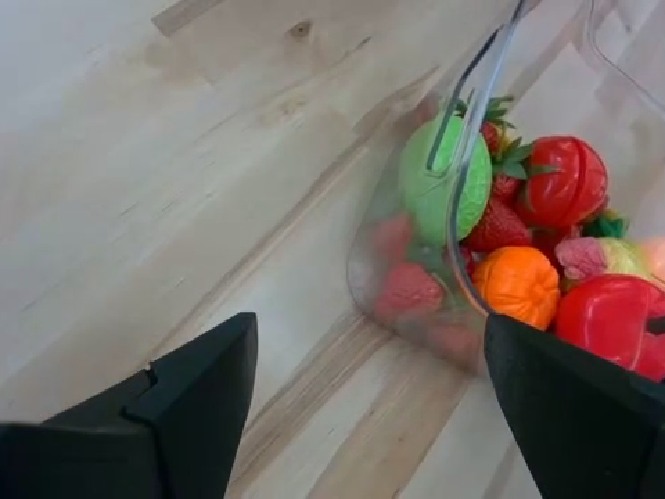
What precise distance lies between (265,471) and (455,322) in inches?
4.68

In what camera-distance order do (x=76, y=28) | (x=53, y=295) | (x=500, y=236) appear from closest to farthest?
(x=53, y=295)
(x=76, y=28)
(x=500, y=236)

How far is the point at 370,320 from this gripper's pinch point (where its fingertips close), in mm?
136

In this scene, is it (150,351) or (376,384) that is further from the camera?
(376,384)

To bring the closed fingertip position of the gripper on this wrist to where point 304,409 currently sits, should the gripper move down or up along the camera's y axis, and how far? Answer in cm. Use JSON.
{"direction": "down", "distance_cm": 5.9}

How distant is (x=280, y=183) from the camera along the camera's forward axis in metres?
0.238

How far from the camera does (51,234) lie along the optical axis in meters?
0.192

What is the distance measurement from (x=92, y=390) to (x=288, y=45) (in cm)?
20.3

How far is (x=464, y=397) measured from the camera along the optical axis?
0.846 ft

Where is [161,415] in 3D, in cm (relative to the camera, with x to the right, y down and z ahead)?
(-2.3, 2.2, 6.0)

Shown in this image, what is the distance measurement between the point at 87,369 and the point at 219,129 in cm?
12.8

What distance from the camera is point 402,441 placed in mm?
238

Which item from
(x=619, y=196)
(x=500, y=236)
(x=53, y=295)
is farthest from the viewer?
(x=619, y=196)

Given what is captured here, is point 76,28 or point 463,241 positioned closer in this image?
point 76,28

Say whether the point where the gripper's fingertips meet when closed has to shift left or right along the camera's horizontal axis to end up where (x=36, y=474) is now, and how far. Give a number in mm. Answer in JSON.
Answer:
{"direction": "left", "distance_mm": 35}

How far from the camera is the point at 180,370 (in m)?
0.074

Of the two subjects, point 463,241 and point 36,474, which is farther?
point 463,241

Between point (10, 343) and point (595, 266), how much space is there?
0.294 meters

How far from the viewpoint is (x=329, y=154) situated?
0.827ft

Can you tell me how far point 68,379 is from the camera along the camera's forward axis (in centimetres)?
18.5

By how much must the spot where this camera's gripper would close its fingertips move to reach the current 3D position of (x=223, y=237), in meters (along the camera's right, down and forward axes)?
(-0.063, -0.026, 0.111)

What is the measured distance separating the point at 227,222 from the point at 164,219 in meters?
0.030

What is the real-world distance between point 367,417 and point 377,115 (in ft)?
0.565

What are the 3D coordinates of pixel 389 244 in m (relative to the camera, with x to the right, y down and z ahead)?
(0.031, -0.003, 0.241)

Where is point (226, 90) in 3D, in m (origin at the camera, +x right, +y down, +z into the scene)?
(-0.056, -0.083, 0.235)

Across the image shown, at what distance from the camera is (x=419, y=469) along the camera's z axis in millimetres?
239

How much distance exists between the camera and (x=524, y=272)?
0.787ft
